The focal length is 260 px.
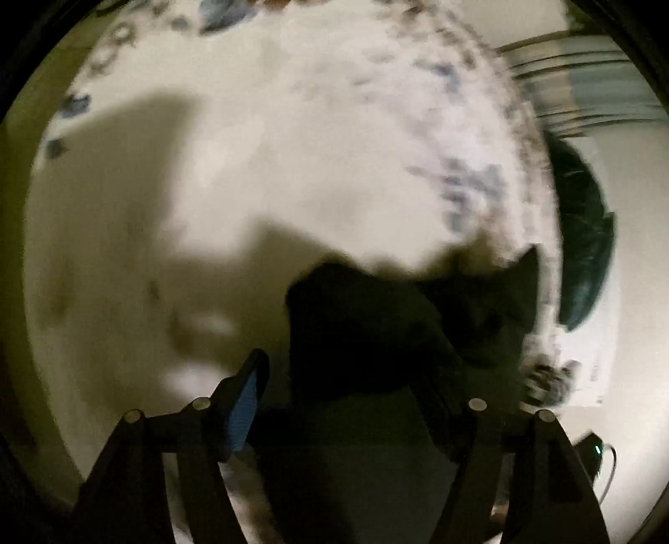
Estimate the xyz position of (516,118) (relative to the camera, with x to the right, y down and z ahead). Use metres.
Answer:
(0.406, -0.371, 0.379)

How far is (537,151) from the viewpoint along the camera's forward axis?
51.8 centimetres

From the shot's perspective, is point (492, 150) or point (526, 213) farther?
point (526, 213)

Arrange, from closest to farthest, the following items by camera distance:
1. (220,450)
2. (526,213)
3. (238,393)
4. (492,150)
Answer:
(220,450), (238,393), (492,150), (526,213)

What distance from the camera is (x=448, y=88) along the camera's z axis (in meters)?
0.188

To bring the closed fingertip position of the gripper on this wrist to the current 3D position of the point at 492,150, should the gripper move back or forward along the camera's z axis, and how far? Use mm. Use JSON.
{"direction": "forward", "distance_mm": 111}

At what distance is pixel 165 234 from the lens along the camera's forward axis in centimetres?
9.2

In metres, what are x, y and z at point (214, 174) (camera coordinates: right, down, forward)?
(-0.056, -0.050, 0.102)

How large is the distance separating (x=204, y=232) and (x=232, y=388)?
0.068 m

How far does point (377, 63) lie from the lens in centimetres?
13.7

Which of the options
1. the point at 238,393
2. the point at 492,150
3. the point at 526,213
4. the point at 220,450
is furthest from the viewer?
the point at 526,213

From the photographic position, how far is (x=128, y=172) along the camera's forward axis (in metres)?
0.077

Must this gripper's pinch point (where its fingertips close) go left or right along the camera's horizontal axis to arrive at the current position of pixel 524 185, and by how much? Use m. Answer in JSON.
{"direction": "right", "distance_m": 0.323}

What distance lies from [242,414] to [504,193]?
34.0 cm

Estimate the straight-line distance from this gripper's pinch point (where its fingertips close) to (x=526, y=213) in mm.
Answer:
399

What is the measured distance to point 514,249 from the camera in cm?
27.0

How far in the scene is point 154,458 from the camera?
5.0 centimetres

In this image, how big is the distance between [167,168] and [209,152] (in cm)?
2.1

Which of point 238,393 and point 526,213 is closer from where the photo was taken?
point 238,393

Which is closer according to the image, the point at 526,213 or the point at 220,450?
the point at 220,450

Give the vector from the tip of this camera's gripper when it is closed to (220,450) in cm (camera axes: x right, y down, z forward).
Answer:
(-3.3, 1.4, -7.3)

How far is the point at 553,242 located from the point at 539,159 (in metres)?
0.257

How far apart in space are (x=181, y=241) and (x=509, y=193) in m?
0.358

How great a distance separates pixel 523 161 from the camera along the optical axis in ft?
1.163

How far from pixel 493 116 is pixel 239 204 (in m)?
0.380

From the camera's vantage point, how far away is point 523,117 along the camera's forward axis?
0.445 m

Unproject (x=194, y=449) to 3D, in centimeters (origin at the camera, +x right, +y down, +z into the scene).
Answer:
(-3.7, 4.4, 5.0)
